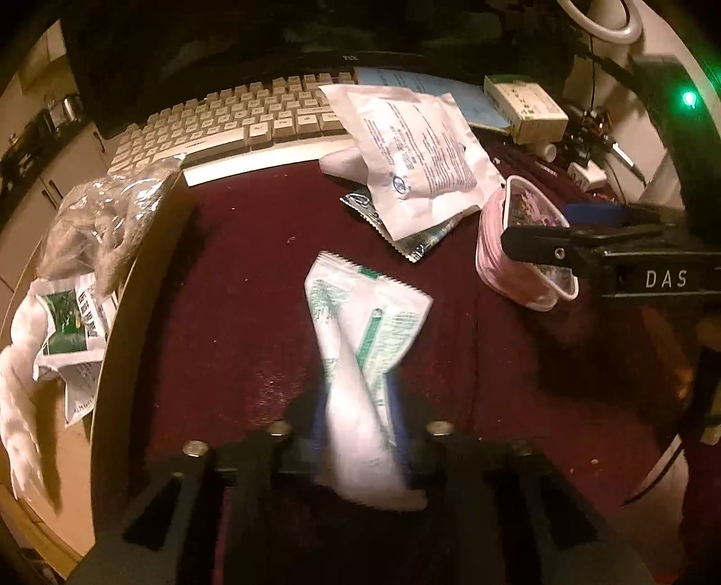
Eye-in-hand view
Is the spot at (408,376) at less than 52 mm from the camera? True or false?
false
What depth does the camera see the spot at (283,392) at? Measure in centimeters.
12.3
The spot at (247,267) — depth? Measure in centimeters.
16.0
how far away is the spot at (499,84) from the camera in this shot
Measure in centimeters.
22.9
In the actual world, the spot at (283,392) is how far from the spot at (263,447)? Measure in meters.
0.055
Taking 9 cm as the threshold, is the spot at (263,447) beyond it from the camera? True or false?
false
